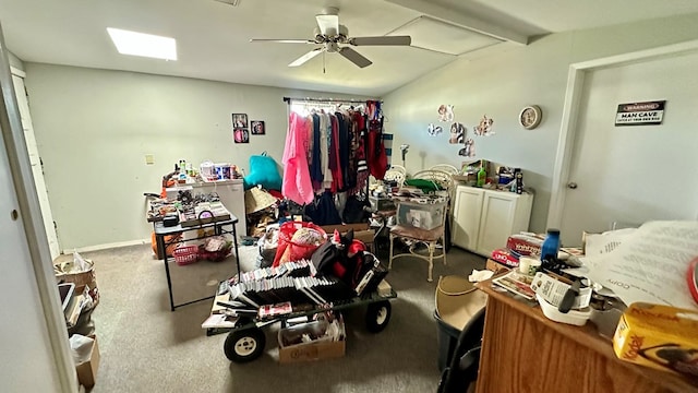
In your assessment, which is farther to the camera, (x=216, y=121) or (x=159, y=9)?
(x=216, y=121)

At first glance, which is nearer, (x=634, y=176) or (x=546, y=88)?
(x=634, y=176)

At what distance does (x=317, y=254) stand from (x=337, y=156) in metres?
1.10

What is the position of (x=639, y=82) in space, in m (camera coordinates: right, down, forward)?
(2.40, -0.94, 2.22)

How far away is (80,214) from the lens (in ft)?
10.6

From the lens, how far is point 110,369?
1.63 meters

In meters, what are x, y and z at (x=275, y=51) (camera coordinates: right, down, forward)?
(-0.80, -1.56, 2.90)

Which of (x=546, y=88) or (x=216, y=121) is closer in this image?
(x=546, y=88)

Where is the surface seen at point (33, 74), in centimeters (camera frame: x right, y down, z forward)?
(-336, -129, 286)

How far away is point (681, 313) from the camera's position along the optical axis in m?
0.51

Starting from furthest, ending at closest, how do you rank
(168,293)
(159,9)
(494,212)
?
(494,212)
(168,293)
(159,9)

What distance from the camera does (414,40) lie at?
9.19ft

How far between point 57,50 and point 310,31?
8.19 ft

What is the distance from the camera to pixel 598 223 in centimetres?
256

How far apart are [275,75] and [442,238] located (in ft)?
10.00

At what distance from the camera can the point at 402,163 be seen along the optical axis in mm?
4691

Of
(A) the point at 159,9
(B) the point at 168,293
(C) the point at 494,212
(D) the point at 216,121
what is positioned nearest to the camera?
(A) the point at 159,9

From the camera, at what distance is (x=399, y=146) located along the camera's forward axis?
15.6ft

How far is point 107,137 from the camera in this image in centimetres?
326

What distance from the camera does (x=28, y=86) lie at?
2848mm

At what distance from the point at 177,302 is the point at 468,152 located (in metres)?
3.62

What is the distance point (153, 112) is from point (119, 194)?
113cm

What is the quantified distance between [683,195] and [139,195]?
5.53 metres
